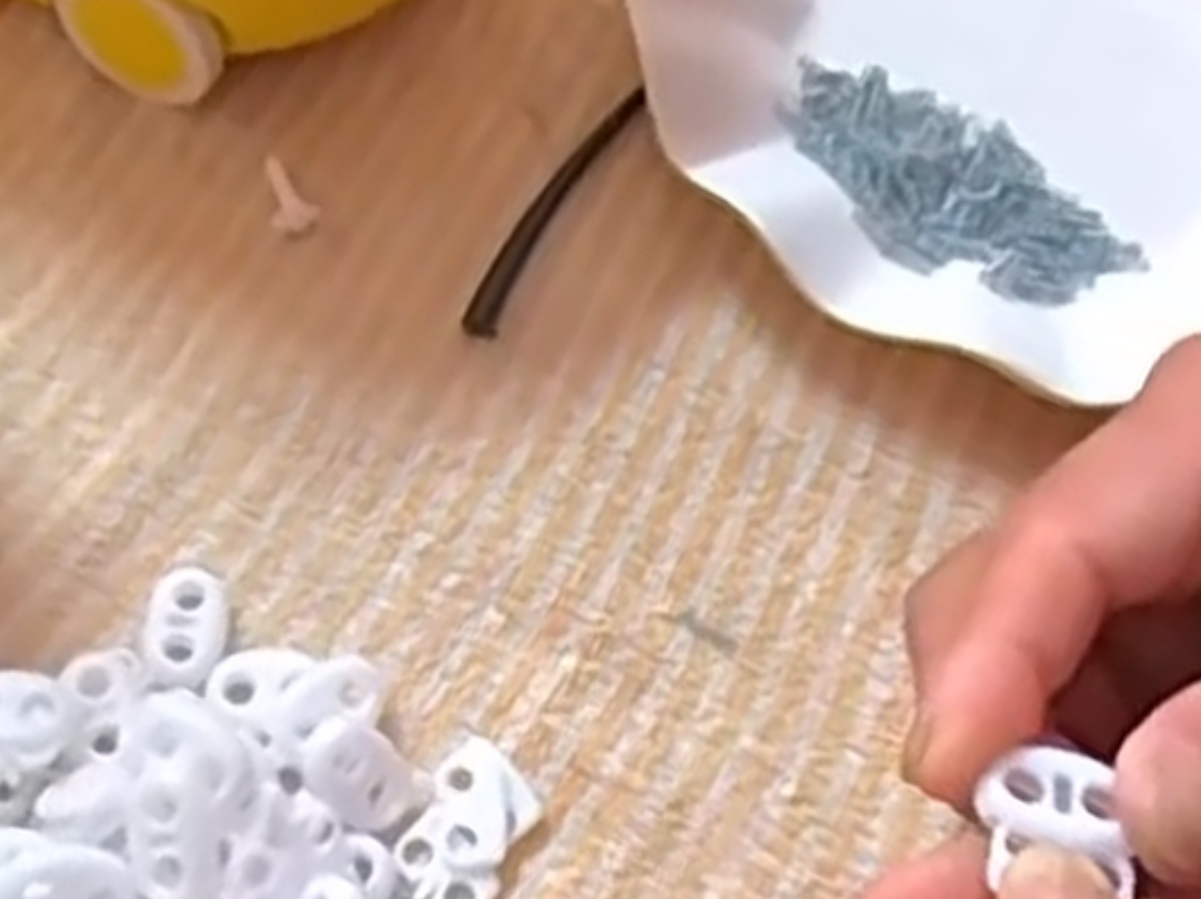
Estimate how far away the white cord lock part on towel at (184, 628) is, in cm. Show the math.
Edge pixels: (184, 565), (184, 689)
Real size ≈ 2.3 cm
Size in pixels = 689 - 565 = 124 px
Focal length ≈ 1680 px
Distance from the camera = focal length · real size / size in pixels = 1680 · 2.3 / 124 = 31.2 cm
